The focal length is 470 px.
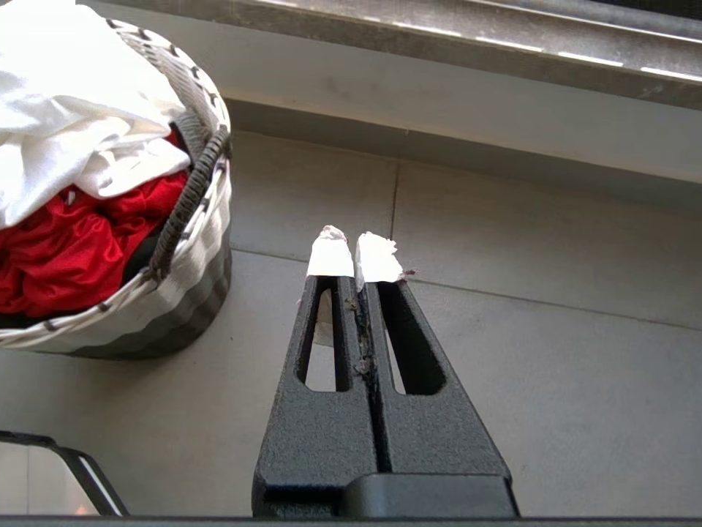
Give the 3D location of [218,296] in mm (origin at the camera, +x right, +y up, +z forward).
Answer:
(-188, -45, 662)

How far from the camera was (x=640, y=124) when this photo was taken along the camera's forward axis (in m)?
0.751

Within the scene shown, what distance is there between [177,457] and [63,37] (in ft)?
1.729

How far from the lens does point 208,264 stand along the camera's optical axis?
1.656 feet

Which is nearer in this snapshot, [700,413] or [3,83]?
[3,83]

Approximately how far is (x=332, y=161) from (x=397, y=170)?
0.390 ft

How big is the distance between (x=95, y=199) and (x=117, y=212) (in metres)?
0.020

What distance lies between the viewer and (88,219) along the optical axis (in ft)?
1.226

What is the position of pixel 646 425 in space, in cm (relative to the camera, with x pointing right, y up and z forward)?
(44.5, -24.5, 75.8)

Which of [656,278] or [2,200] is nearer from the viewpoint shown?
[2,200]

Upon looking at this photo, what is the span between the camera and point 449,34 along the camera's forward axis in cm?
63.5

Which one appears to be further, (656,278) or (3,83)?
(656,278)

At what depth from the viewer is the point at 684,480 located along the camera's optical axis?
0.730 meters

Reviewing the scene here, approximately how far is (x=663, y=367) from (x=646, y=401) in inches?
2.78

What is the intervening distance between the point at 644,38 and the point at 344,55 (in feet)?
1.331

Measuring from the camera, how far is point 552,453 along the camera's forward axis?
717 millimetres

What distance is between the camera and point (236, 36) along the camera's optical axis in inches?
26.65

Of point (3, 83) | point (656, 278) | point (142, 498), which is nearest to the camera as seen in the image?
point (3, 83)

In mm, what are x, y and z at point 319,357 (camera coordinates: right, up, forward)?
(-49, -140, 713)

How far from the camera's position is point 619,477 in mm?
717

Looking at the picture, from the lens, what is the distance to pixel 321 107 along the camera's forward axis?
0.792 m

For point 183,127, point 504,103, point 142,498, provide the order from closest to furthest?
point 183,127 → point 142,498 → point 504,103

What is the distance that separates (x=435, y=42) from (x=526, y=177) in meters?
0.348
